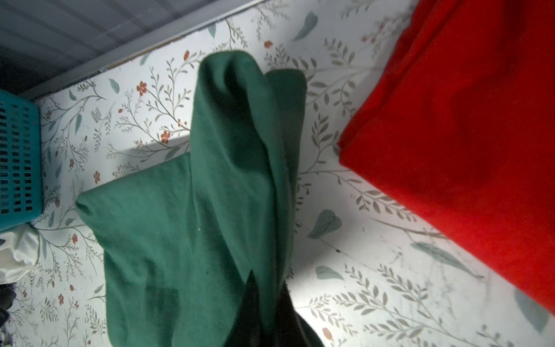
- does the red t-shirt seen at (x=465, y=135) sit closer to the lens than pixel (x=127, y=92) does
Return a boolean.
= true
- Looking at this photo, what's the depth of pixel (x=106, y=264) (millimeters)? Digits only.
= 218
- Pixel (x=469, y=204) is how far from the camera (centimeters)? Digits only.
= 10.5
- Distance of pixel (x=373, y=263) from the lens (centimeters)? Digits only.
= 15.4
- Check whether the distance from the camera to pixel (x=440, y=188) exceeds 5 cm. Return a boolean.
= true
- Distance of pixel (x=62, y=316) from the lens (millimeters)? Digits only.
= 319
